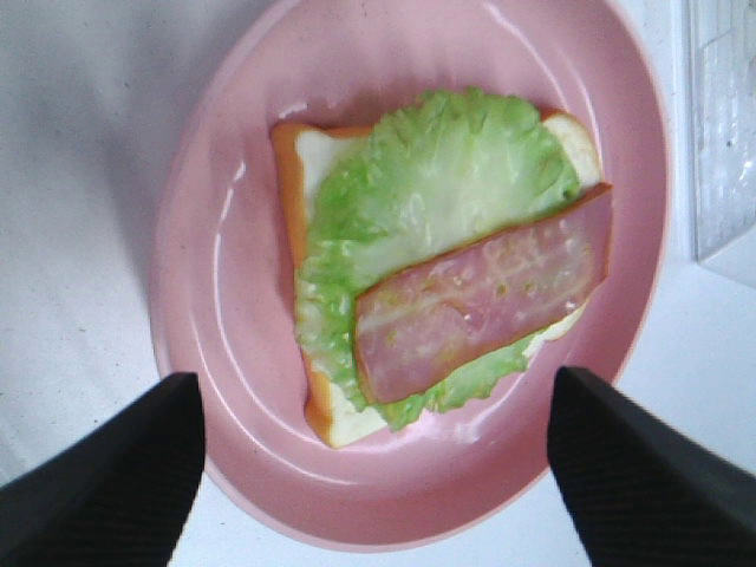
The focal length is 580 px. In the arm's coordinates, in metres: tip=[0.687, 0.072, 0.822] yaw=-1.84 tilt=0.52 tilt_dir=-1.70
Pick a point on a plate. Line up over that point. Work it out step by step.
Plate: at (223, 297)
Going straight down, the gripper lands at: (242, 287)
Error right in the picture: about -0.006 m
Error up in the picture: about -0.003 m
Picture right, in the arm's axes = (cos(yaw), sin(yaw)) = (cos(-1.84), sin(-1.84)) = (-0.266, -0.964)
Picture up, in the arm's axes = (-sin(yaw), cos(yaw)) = (0.964, -0.266)
Move = error right * picture right + error up * picture up = -0.006 * (-0.266, -0.964) + (-0.003) * (0.964, -0.266) = (-0.001, 0.007) m
New position = tip + move = (0.687, 0.072) + (-0.001, 0.007) = (0.686, 0.079) m
Length of the move = sqrt((-0.001)^2 + 0.007^2) = 0.007 m
Lined up to begin with (within 0.02 m)? 0.007 < 0.02, so yes
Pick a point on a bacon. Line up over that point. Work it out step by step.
Bacon: at (477, 297)
Going straight down, the gripper lands at: (242, 287)
Error right in the picture: about 0.074 m
Error up in the picture: about -0.006 m
Picture right, in the arm's axes = (cos(yaw), sin(yaw)) = (cos(-1.84), sin(-1.84)) = (-0.266, -0.964)
Picture up, in the arm's axes = (-sin(yaw), cos(yaw)) = (0.964, -0.266)
Move = error right * picture right + error up * picture up = 0.074 * (-0.266, -0.964) + (-0.006) * (0.964, -0.266) = (-0.025, -0.070) m
New position = tip + move = (0.687, 0.072) + (-0.025, -0.070) = (0.662, 0.002) m
Length of the move = sqrt((-0.025)^2 + (-0.070)^2) = 0.074 m
Lined up to begin with (within 0.02 m)? 0.074 >= 0.02, so no
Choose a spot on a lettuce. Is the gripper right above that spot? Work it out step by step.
Lettuce: at (436, 177)
Going straight down, the gripper lands at: (242, 287)
Error right in the picture: about 0.057 m
Error up in the picture: about 0.035 m
Picture right, in the arm's axes = (cos(yaw), sin(yaw)) = (cos(-1.84), sin(-1.84)) = (-0.266, -0.964)
Picture up, in the arm's axes = (-sin(yaw), cos(yaw)) = (0.964, -0.266)
Move = error right * picture right + error up * picture up = 0.057 * (-0.266, -0.964) + 0.035 * (0.964, -0.266) = (0.019, -0.064) m
New position = tip + move = (0.687, 0.072) + (0.019, -0.064) = (0.706, 0.008) m
Length of the move = sqrt(0.019^2 + (-0.064)^2) = 0.067 m
Lined up (within 0.02 m)? 0.067 >= 0.02, so no
